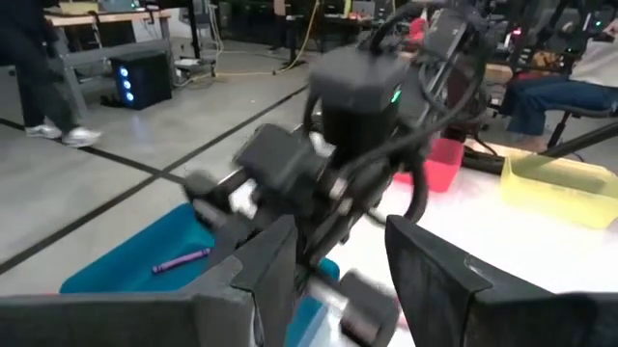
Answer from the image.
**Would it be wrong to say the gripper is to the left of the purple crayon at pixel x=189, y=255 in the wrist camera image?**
yes

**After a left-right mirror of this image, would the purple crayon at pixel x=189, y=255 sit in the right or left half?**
right

